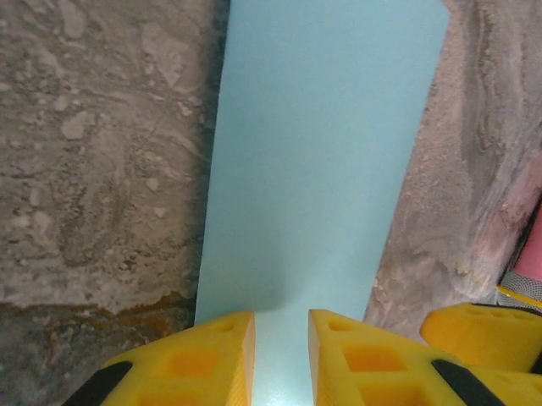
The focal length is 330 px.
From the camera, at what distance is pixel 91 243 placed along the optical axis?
6.7cm

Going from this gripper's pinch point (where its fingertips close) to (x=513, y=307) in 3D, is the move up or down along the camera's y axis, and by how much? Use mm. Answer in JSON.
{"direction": "down", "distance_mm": 25}

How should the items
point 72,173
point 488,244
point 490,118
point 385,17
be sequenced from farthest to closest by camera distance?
point 488,244, point 490,118, point 385,17, point 72,173

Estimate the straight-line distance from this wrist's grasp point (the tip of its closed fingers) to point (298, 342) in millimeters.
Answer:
26

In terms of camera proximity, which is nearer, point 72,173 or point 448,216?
point 72,173

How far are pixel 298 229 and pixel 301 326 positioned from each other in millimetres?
35

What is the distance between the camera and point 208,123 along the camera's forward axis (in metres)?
0.075

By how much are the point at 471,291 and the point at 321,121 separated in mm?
276

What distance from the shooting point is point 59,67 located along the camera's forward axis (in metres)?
0.054

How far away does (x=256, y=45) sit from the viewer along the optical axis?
0.243ft

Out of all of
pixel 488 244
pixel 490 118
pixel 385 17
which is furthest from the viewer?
pixel 488 244

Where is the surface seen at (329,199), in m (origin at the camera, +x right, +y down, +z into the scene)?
(0.017, -0.001, 0.108)

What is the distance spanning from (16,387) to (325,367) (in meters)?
0.063

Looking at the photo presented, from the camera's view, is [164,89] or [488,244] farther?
[488,244]

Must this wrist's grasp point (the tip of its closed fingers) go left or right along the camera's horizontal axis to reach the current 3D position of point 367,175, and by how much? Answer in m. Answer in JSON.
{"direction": "right", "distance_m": 0.032}

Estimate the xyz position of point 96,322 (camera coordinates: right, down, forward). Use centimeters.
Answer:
(-4.0, 2.7, 7.3)

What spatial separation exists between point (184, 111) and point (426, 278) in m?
0.188

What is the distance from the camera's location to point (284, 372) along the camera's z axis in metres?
0.118

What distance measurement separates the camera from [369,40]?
9.4cm

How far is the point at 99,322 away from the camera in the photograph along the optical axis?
2.90 inches

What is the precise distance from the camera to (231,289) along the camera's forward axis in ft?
0.304

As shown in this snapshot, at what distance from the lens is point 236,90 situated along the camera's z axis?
75mm

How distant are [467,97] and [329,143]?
0.099 m

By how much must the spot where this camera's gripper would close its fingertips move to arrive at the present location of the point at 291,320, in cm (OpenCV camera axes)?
(0.4, 0.4, 1.7)

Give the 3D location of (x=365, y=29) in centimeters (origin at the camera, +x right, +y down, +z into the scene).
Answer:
(2.5, -4.8, 9.1)

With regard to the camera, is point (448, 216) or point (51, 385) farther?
point (448, 216)

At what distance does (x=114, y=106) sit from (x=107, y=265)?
33 mm
